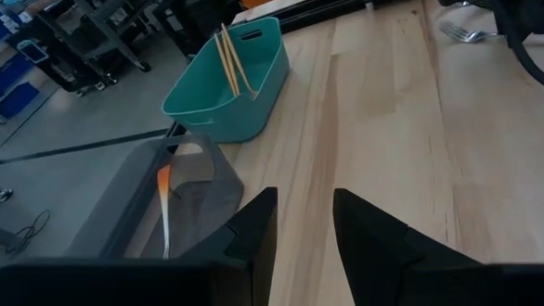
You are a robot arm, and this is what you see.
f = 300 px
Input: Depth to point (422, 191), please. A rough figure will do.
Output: Close to 0.27 meters.
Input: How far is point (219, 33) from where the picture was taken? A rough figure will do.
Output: 0.51 meters or so.
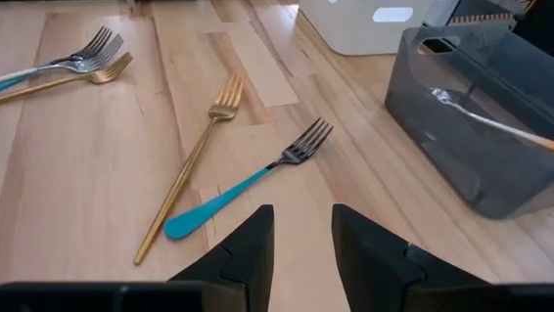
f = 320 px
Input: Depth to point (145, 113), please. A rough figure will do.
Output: Close to 0.32 meters.
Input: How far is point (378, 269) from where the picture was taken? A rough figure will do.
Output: 0.07 meters or so.
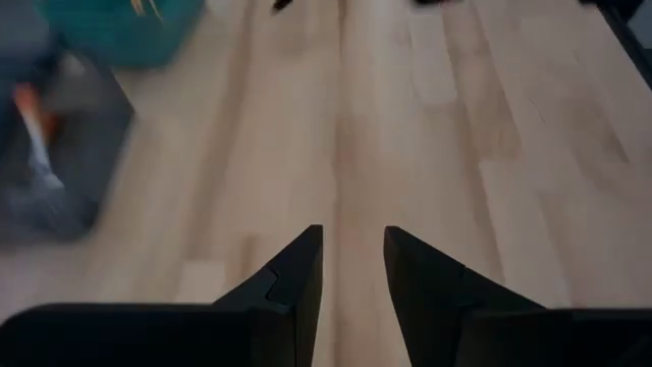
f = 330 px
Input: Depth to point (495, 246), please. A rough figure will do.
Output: Close to 0.28 meters.
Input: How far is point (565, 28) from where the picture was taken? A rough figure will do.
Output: 0.41 meters or so.
